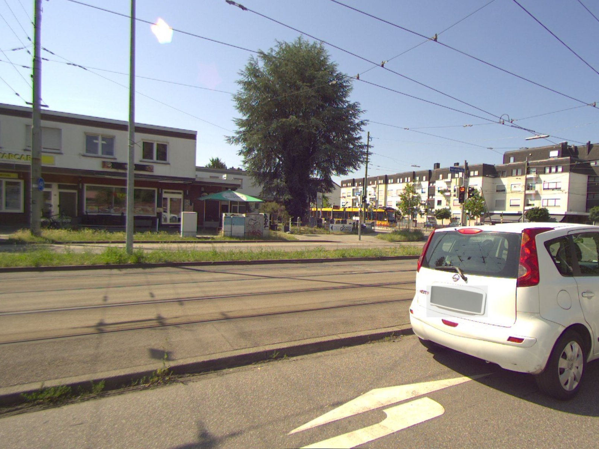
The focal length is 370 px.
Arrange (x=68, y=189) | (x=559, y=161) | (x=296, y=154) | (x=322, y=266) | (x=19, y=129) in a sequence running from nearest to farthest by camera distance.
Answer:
(x=322, y=266) < (x=19, y=129) < (x=68, y=189) < (x=296, y=154) < (x=559, y=161)

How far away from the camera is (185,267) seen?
32.1 ft

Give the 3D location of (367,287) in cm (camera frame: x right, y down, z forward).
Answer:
(147, 131, 784)

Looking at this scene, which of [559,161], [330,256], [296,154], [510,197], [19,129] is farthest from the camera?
[510,197]

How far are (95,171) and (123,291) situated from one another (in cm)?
2060

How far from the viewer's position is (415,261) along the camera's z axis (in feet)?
13.8

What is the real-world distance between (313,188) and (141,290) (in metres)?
31.4

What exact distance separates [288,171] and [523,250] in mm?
35949

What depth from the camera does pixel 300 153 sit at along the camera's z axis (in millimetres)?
37798

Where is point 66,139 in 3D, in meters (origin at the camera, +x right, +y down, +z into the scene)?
(-14.36, -5.06, 23.91)

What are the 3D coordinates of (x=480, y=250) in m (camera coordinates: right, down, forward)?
(1.97, 0.27, 3.89)

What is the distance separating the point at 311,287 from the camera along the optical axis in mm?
7671

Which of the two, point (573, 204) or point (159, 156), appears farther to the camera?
point (573, 204)

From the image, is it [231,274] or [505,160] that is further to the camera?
[505,160]

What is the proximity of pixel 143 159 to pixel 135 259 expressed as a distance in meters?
17.9

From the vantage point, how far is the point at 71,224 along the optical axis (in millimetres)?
22433

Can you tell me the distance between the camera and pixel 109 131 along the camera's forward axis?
24.9m

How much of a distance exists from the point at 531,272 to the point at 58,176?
1136 inches

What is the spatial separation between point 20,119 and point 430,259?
26.7 m

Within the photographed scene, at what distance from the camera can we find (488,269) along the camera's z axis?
3449 millimetres

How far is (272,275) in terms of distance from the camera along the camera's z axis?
8918mm

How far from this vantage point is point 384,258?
12996 mm

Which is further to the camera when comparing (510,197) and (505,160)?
(505,160)
